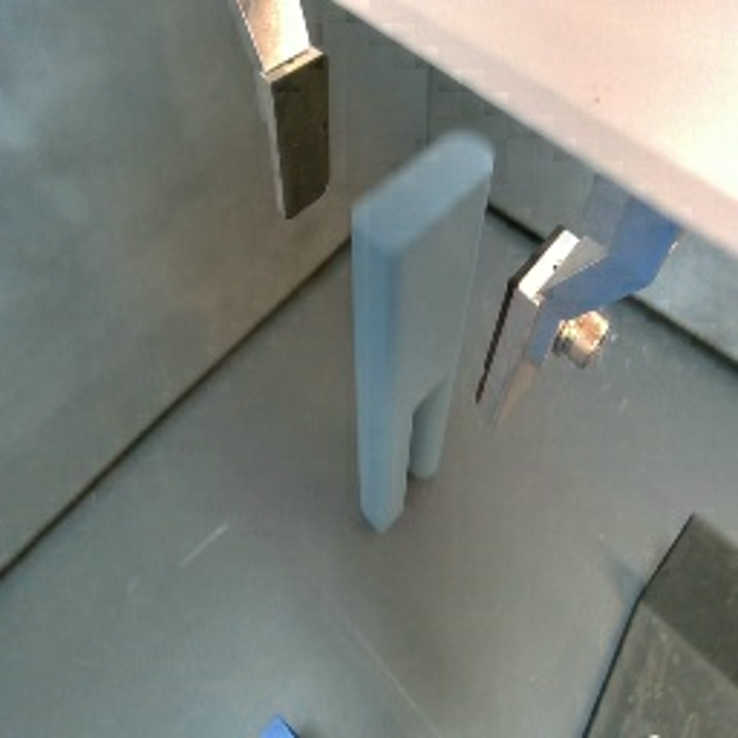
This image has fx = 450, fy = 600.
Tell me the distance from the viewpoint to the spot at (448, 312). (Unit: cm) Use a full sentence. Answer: In this image, the depth of the spot at (448, 312) is roughly 17 cm.
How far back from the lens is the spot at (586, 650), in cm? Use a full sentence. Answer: Looking through the camera, the spot at (586, 650) is about 22 cm away.
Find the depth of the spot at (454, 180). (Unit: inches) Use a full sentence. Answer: The camera is separated from the spot at (454, 180) by 6 in.
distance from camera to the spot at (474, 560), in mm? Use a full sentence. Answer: From where the picture was taken, the spot at (474, 560) is about 238 mm away.
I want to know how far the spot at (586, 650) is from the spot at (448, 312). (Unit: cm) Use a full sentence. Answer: The distance of the spot at (586, 650) from the spot at (448, 312) is about 15 cm.
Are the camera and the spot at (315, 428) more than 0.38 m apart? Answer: No
